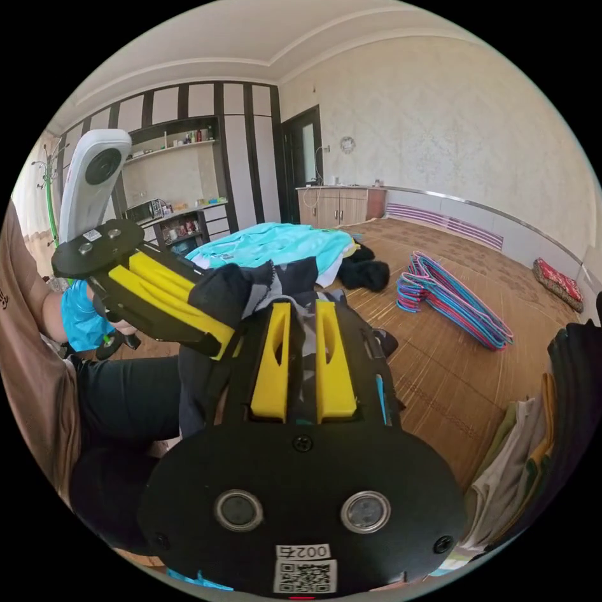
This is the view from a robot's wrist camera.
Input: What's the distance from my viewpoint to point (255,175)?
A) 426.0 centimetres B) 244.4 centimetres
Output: B) 244.4 centimetres
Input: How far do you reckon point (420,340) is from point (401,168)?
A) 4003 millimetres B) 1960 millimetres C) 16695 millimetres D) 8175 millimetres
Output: B) 1960 millimetres
